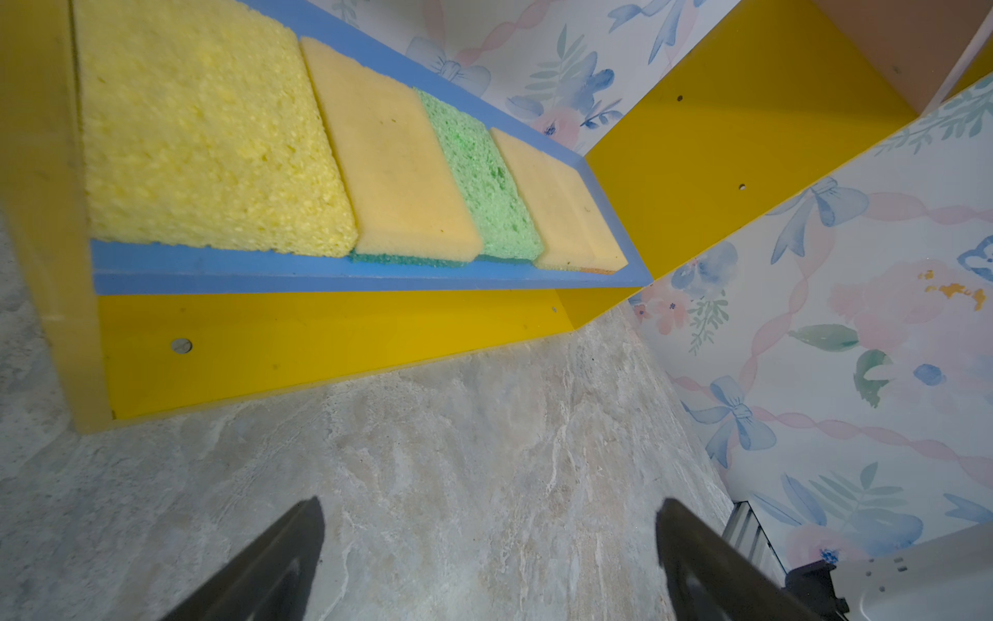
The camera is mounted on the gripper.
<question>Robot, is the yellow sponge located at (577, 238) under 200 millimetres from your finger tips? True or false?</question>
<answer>false</answer>
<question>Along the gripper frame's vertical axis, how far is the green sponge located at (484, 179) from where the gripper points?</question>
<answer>up: 61 millimetres</answer>
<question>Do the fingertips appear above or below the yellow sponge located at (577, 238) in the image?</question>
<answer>below</answer>
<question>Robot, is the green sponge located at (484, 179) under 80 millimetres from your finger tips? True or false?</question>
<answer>false</answer>
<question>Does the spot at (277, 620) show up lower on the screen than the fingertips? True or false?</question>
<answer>true</answer>
